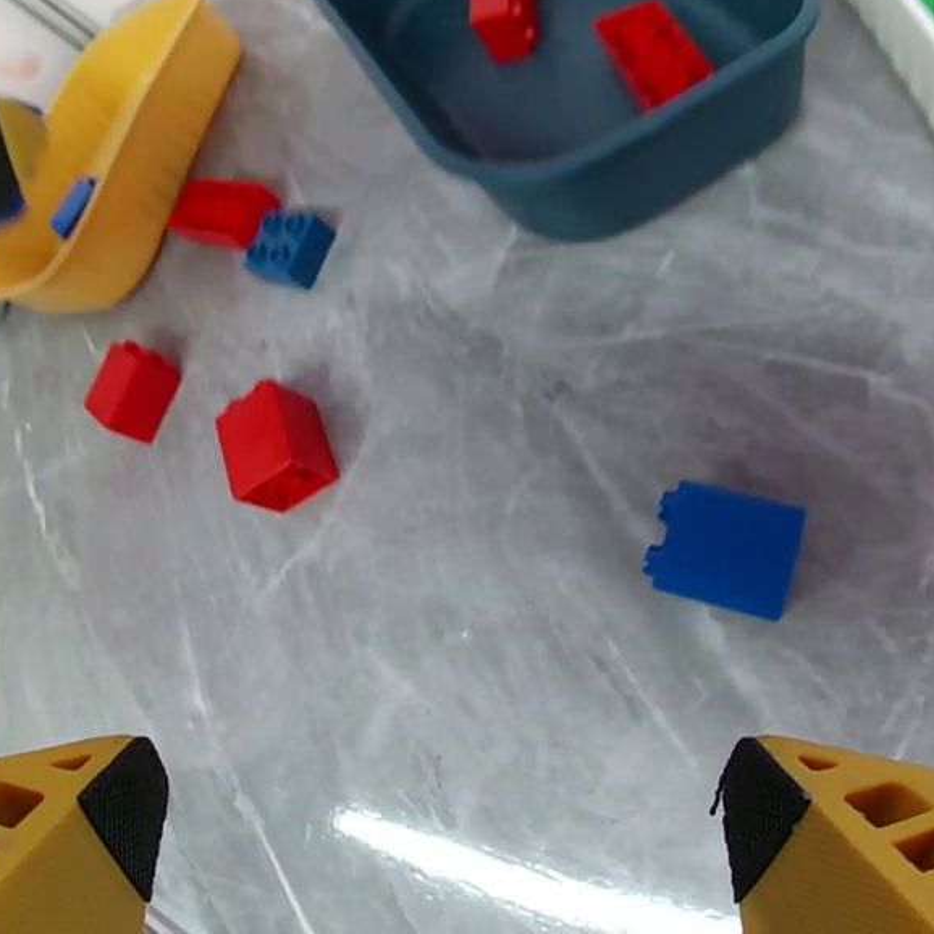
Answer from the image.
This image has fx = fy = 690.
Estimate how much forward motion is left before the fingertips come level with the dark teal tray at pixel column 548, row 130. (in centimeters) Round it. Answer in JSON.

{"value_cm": 24}

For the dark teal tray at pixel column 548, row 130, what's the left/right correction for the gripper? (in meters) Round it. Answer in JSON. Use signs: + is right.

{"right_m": 0.05}

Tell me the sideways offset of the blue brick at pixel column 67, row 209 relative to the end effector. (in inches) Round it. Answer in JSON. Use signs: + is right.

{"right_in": -10}

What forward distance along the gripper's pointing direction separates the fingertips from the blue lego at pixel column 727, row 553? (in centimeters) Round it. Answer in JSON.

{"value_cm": 8}

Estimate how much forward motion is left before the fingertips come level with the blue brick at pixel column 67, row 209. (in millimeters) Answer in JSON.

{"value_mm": 344}

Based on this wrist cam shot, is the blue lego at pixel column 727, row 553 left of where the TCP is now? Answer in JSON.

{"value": false}

